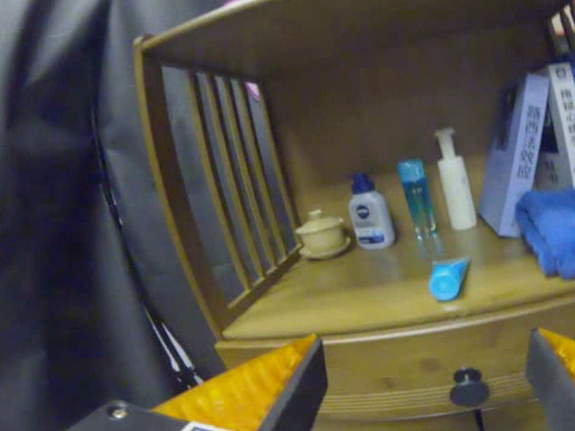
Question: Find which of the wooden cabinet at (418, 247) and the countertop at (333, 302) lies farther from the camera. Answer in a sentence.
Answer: That would be the wooden cabinet.

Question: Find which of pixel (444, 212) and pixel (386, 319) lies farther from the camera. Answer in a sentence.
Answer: That would be pixel (444, 212).

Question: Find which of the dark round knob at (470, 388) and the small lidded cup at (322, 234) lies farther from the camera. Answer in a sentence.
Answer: That would be the small lidded cup.

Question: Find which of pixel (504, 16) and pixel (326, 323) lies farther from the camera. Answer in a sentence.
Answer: That would be pixel (504, 16).

